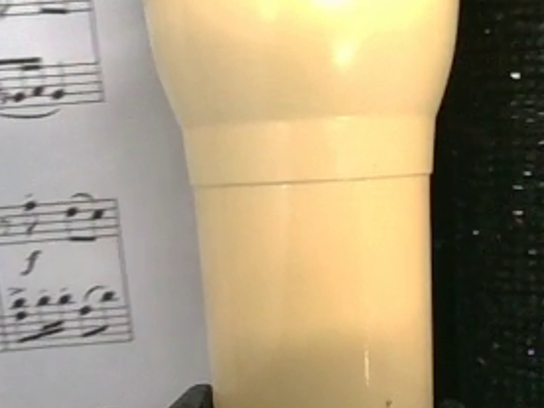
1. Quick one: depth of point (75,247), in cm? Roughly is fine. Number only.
16
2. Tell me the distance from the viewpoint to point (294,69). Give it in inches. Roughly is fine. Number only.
4
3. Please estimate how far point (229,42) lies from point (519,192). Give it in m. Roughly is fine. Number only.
0.05
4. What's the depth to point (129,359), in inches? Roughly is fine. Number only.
7
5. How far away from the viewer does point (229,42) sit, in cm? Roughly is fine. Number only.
11
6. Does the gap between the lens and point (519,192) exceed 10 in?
no
